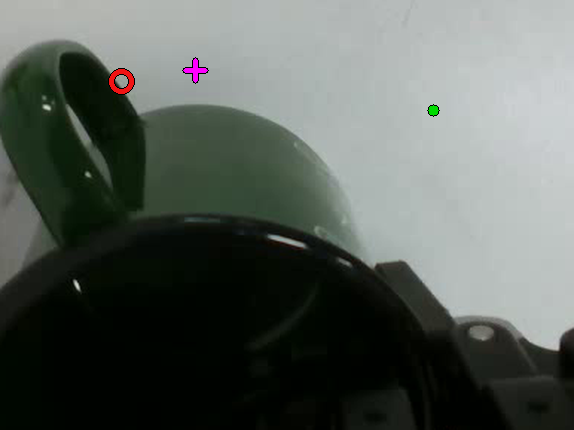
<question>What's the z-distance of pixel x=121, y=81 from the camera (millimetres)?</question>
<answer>261 millimeters.</answer>
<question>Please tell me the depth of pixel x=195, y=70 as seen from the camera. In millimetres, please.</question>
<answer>That's 261 millimeters.</answer>
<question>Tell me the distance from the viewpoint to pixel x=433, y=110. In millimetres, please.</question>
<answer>Depth: 266 millimeters.</answer>
